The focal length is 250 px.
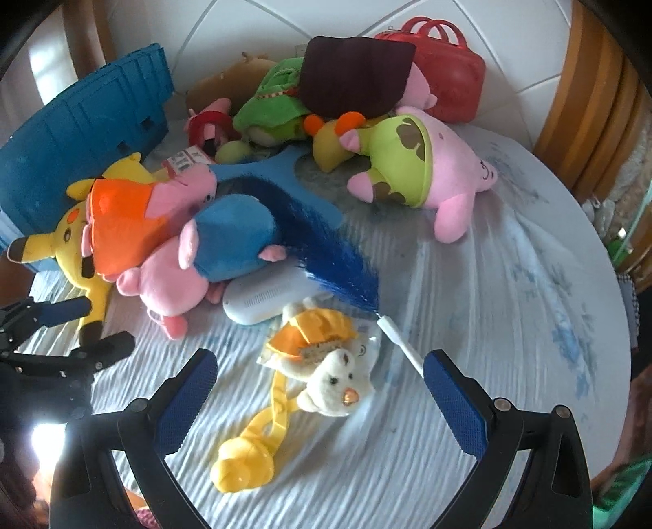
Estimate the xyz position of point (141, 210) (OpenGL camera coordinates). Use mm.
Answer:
(-199, 73, -220)

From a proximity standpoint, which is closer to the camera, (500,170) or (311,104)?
(311,104)

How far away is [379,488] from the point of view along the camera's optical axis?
0.17 meters

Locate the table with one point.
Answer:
[509, 285]

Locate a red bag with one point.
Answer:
(448, 77)

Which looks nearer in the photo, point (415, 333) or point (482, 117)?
point (415, 333)

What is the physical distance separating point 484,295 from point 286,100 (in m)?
0.43

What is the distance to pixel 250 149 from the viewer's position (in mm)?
405

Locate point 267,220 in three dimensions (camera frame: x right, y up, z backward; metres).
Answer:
(-0.054, 0.057, -0.250)

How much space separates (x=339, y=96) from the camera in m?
0.33

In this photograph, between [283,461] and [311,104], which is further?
[311,104]

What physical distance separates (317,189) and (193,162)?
219mm

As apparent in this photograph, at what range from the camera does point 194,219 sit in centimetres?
23.5

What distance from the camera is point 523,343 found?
0.23m

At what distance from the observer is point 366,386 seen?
0.19 meters

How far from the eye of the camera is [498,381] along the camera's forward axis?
0.21 metres

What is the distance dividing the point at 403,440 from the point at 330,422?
0.242 ft

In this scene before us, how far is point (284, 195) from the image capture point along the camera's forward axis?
1.062 ft

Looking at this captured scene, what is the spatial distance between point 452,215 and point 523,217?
207 mm

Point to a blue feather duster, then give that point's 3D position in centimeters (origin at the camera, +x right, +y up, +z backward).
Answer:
[326, 248], at (0.6, 2.8, -24.8)
